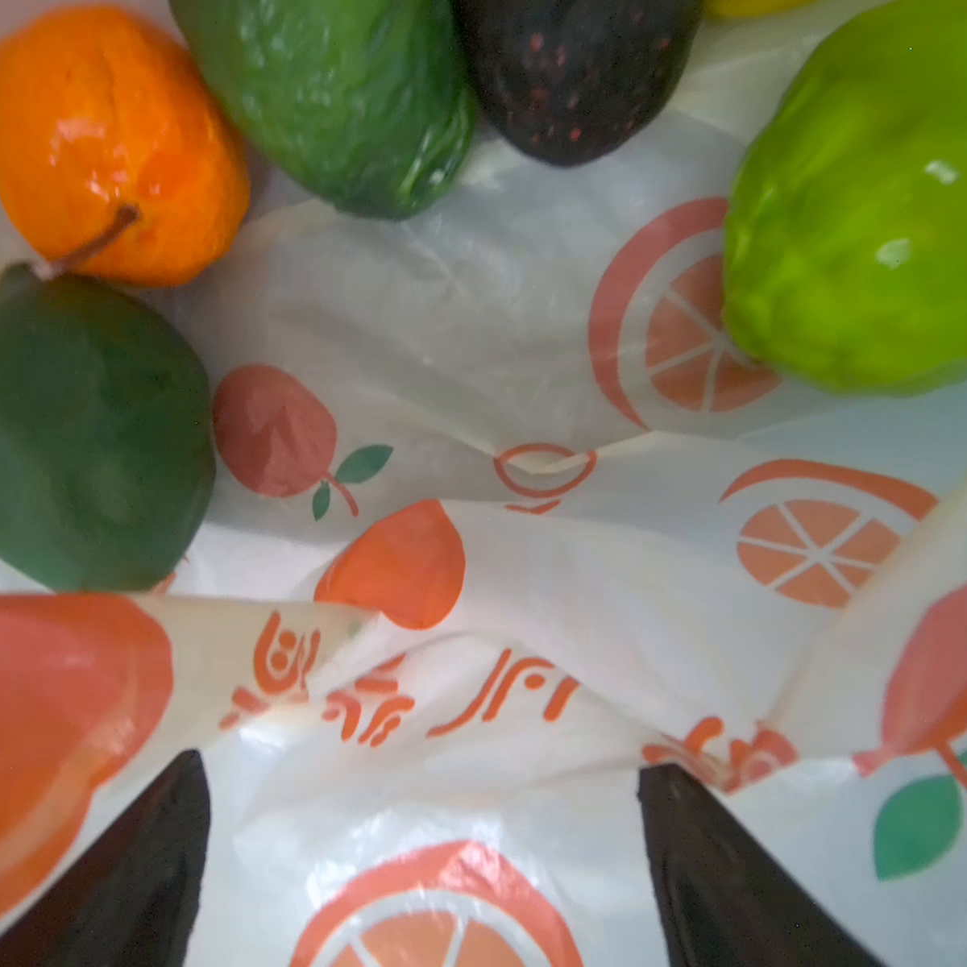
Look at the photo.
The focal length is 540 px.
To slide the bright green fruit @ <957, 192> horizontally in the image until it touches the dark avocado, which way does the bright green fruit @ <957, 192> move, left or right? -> left
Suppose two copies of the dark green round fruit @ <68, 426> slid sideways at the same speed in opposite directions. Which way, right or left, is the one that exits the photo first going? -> left
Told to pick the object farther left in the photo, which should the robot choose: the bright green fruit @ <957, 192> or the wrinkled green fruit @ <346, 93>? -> the wrinkled green fruit
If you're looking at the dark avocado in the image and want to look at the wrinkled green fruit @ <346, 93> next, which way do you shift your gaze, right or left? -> left
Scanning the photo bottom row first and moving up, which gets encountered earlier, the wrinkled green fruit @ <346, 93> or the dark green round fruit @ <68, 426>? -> the dark green round fruit
